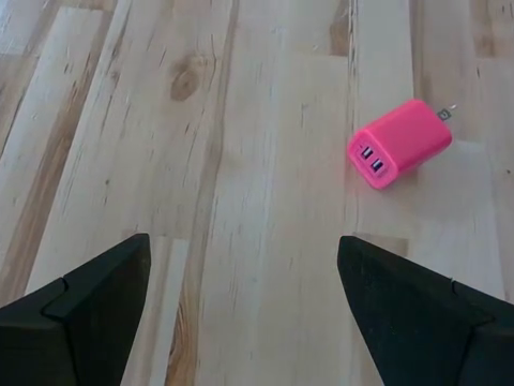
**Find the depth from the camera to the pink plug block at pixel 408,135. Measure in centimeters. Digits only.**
18.6

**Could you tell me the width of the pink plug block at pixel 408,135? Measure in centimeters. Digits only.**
3.2

